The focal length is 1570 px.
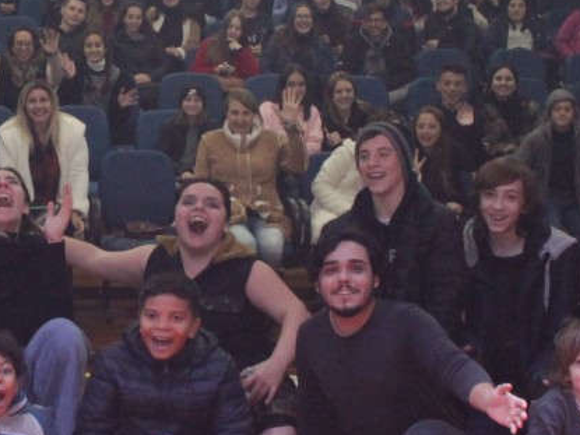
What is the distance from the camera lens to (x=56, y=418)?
427 cm

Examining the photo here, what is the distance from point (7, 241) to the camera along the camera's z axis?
4.44 metres

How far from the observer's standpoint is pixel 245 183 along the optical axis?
6698 millimetres

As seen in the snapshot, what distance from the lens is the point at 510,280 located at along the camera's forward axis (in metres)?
4.64

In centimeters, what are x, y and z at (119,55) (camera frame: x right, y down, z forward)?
(-95, -91, 882)

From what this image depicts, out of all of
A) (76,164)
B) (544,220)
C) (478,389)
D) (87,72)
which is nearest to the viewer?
(478,389)

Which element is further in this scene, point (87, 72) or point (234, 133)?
point (87, 72)

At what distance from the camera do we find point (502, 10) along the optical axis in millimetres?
11061

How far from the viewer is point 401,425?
4.18 metres

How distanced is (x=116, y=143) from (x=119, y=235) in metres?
1.46

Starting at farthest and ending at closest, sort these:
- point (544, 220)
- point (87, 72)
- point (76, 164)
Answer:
point (87, 72) > point (76, 164) > point (544, 220)

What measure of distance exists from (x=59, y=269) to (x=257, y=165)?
2.26m

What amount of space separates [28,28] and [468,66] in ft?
8.42

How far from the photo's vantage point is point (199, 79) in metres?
7.91

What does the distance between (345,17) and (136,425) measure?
592cm

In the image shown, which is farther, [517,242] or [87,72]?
[87,72]

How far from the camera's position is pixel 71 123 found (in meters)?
6.52

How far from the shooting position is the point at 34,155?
21.2 ft

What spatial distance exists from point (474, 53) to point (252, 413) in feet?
20.2

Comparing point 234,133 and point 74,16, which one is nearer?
point 234,133

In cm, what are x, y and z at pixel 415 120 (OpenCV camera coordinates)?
(55, -43, 722)

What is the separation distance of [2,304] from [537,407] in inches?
58.8

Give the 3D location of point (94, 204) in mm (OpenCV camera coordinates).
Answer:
(-832, -52, 6692)
